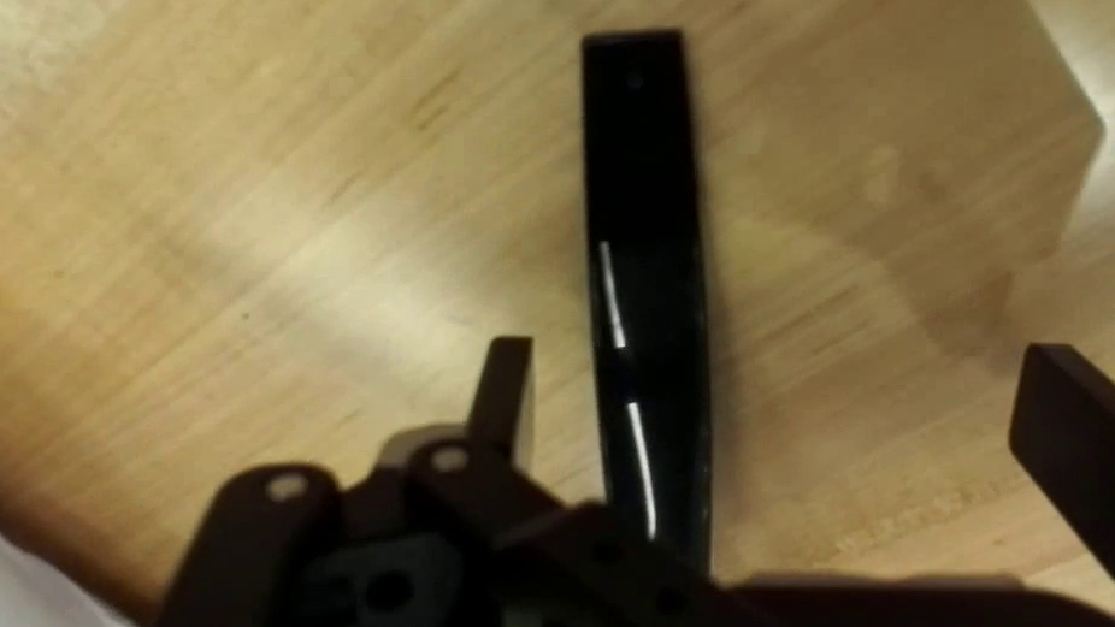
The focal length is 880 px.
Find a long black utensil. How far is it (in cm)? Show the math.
Pixel: (648, 293)
Opposite edges: (590, 307), (707, 301)
Size in the image = √((707 - 590)² + (307 - 301)²) = 117 px
Actual size ≈ 2.2 cm
Distance from the camera = focal length · actual size / size in the image = 880 · 2.2 / 117 = 16.5 cm
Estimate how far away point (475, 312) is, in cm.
17.5
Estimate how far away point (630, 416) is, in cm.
17.8
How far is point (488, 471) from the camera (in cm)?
11.1
